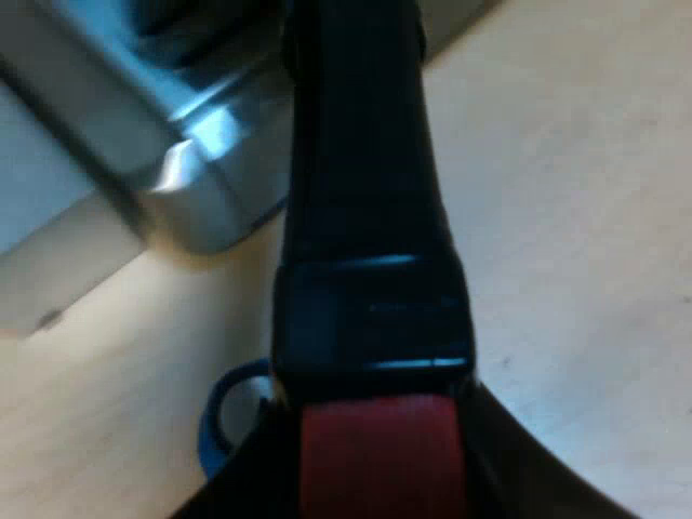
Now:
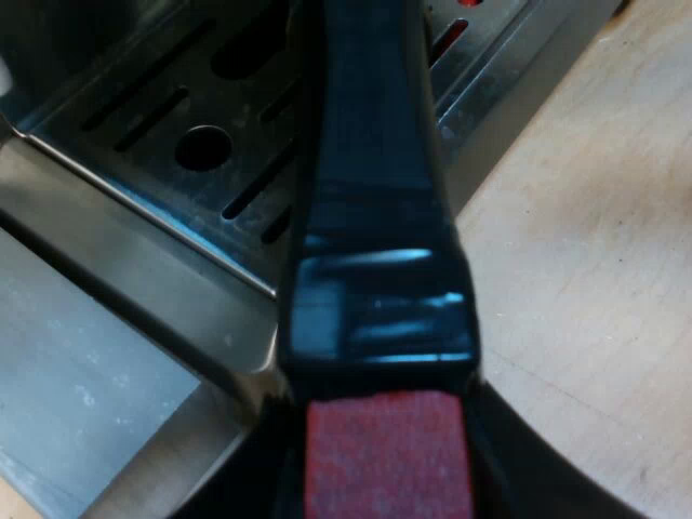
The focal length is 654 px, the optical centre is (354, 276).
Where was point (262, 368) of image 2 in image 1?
[157, 188]
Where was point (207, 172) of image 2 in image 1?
out of view
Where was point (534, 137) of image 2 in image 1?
[505, 27]
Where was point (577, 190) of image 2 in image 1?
[529, 91]
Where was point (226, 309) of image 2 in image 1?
[135, 126]
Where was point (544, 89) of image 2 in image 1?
out of view
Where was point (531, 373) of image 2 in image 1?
hidden
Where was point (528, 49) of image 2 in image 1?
out of view
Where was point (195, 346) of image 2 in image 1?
[99, 155]
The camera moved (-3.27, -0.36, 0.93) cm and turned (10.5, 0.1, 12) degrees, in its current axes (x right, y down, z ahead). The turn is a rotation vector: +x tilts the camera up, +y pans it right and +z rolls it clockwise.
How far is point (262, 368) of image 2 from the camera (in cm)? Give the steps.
In image 1: (157, 188)
Lens distortion: small
Without the rotation = (157, 188) rotated by (-10.5, -0.1, -12) degrees = (155, 350)
Parallax in x = 155 − 262 = -107 px
Pixels from centre = 155 − 354 = -199 px
Depth = (focal length × move right − pixels from centre × move ahead) / parallax = (654 × (-3.27) − (-199) × 0.93) / (-107) = (-2138.58 − (-185.07)) / (-107) = -1953.51 / (-107) = 18.3 cm
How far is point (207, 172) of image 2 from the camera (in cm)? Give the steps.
In image 1: out of view, so can't triangulate
Estimated depth ≈ 21.2 cm
